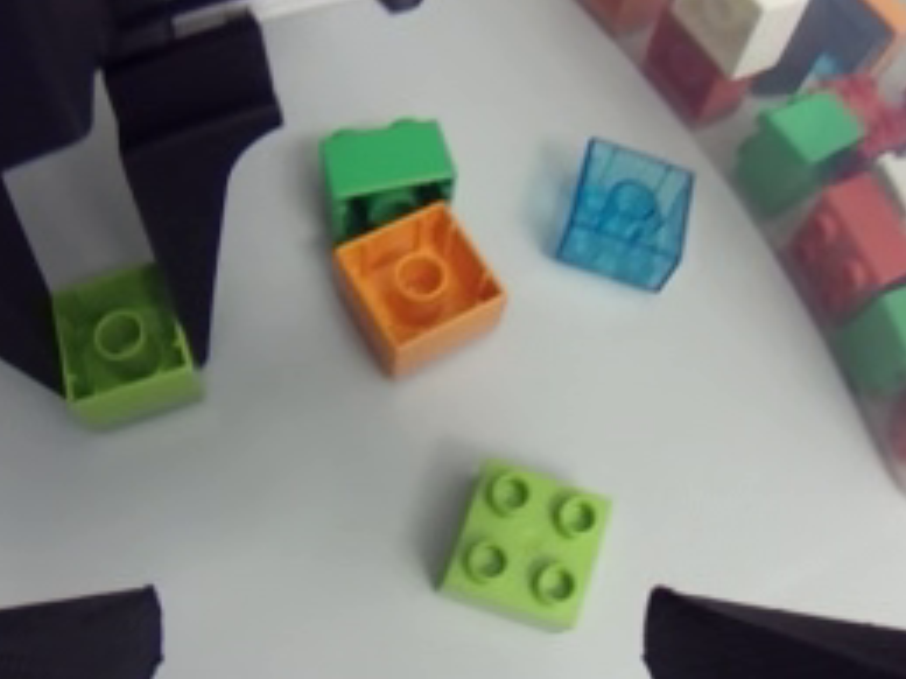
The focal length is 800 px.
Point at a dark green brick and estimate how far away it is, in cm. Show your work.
Pixel: (390, 173)
Opposite edges: (324, 192), (450, 150)
Apparent span = sqrt((450 - 324)**2 + (192 - 150)**2) = 133 px
Physical span ~ 3.4 cm
Depth = focal length * physical span / apparent span = 800 * 3.4 / 133 = 20.5 cm
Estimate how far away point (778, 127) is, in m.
0.20
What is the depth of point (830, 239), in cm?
19.9
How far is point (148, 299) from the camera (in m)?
0.19
